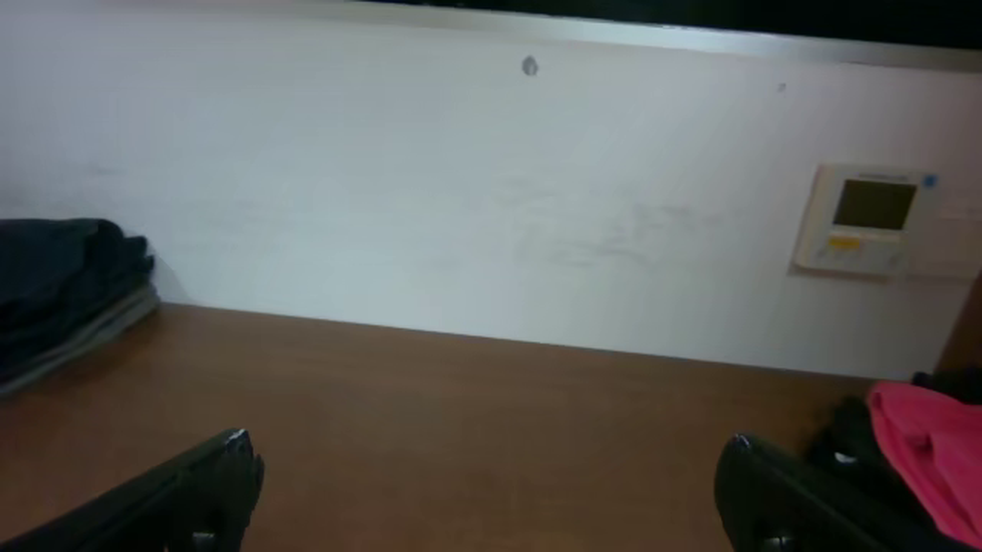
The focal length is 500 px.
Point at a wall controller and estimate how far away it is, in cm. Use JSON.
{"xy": [870, 215], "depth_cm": 57.1}
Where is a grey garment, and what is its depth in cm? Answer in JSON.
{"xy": [131, 308], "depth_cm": 60.3}
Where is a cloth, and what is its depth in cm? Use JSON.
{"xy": [925, 427], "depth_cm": 43.2}
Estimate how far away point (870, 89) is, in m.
0.534
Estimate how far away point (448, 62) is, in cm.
55.5
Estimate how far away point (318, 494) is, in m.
0.375
